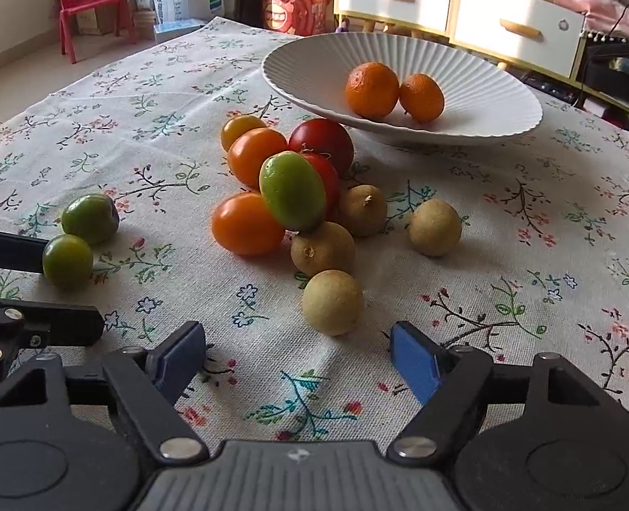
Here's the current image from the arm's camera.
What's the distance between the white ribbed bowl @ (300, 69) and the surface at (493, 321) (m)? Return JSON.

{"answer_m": 0.232}

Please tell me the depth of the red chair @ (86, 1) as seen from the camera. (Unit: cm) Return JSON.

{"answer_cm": 139.4}

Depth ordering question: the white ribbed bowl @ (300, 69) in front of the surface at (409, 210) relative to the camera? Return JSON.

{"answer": false}

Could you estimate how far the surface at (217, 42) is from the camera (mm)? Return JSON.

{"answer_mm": 439}

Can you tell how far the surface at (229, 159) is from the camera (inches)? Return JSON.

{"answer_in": 8.9}

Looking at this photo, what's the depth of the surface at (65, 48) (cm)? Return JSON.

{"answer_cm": 147.6}

